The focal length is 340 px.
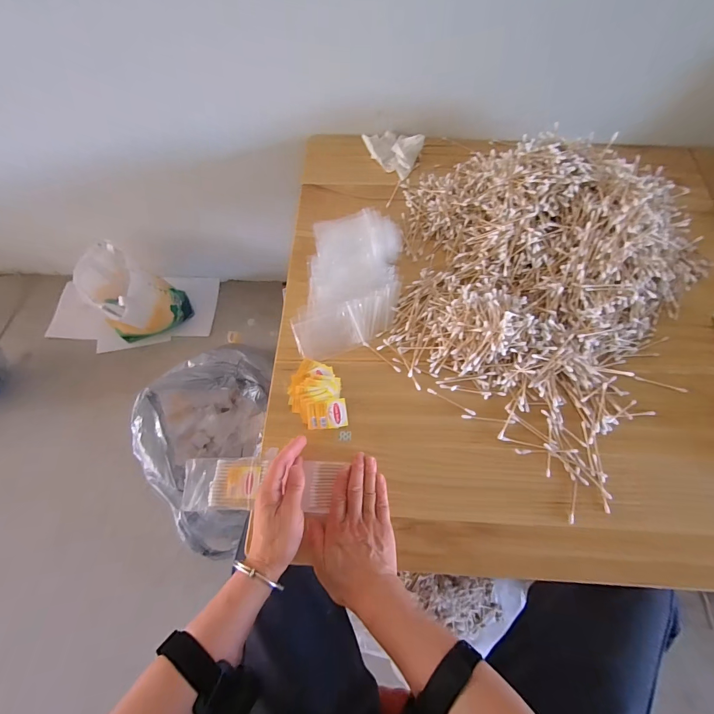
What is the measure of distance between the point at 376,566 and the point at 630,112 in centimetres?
115.1

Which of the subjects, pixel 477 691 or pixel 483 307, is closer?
pixel 477 691

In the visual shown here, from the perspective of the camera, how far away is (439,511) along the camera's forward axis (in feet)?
1.480

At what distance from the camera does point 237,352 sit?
1.119 meters

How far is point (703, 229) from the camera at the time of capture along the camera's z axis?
2.143 ft

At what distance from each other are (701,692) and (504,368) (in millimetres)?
979

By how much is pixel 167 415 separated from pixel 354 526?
2.906ft

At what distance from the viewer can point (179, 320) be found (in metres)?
1.385

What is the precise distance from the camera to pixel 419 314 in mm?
564

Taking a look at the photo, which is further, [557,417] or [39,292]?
[39,292]

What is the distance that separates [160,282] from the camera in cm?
127.3

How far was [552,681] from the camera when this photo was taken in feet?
1.344

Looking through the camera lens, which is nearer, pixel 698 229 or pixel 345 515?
pixel 345 515

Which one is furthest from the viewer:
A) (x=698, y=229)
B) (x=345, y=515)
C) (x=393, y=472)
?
(x=698, y=229)

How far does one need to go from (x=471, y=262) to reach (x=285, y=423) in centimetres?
41.2

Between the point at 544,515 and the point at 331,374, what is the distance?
1.149ft

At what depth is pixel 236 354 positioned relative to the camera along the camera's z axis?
1119 millimetres

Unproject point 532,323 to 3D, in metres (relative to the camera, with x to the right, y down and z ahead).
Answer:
(0.267, -0.052, 0.513)

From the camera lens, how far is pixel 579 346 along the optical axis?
0.522 m

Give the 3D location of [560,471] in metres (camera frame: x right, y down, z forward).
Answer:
(0.284, 0.160, 0.470)

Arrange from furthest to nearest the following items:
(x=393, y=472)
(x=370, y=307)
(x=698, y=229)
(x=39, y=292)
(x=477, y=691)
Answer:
(x=39, y=292) → (x=698, y=229) → (x=370, y=307) → (x=393, y=472) → (x=477, y=691)

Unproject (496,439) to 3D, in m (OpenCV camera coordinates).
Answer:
(0.202, 0.120, 0.487)

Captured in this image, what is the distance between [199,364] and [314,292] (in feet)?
2.216
